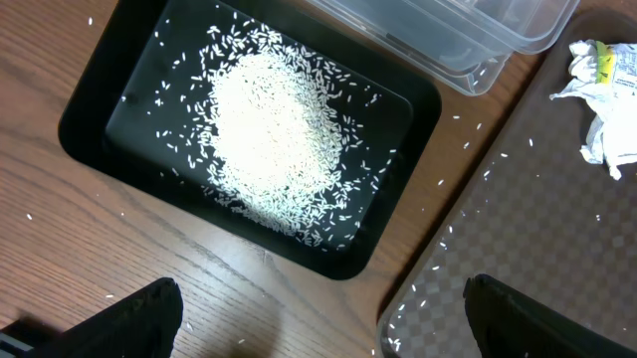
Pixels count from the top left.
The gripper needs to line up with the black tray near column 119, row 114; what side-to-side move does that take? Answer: Left 181 mm.
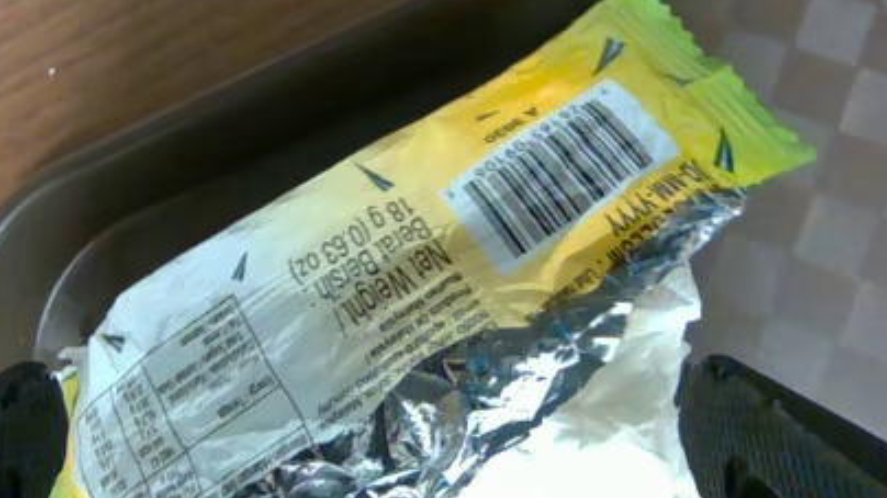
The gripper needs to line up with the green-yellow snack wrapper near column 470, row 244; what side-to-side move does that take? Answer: Right 17 mm.
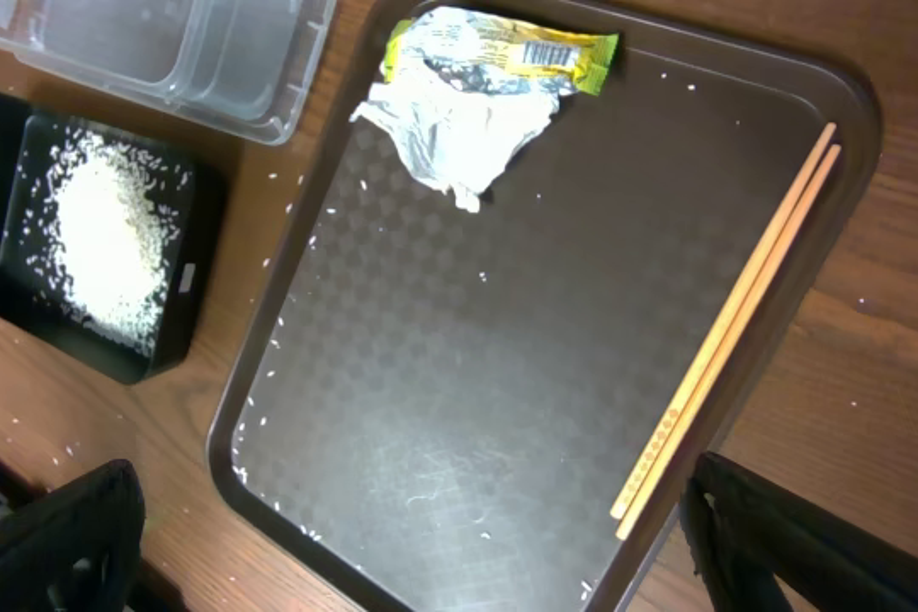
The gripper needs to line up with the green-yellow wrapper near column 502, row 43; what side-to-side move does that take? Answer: Right 55 mm.
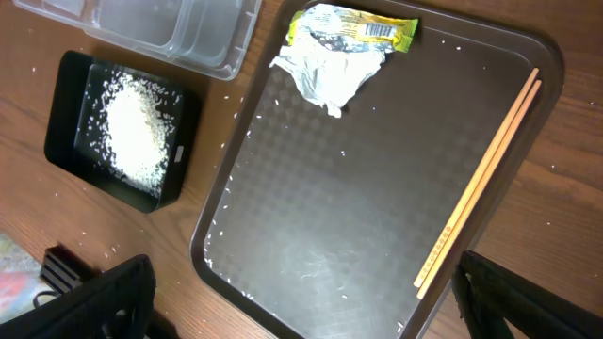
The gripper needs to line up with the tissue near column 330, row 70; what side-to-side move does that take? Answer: Right 32 mm.
